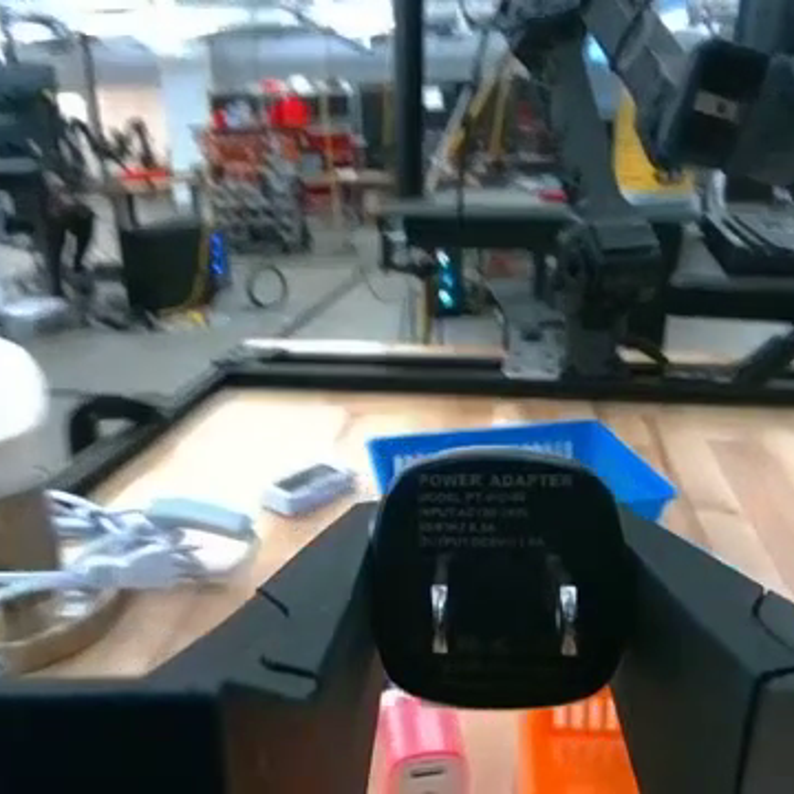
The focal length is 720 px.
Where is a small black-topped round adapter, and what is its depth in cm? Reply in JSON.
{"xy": [501, 563], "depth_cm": 8.2}
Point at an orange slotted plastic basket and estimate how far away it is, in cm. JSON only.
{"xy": [570, 735], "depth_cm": 27.7}
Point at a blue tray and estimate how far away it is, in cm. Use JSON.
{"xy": [581, 440], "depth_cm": 46.0}
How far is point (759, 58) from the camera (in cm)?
35.8
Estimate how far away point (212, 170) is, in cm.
484.0
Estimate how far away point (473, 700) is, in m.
0.083
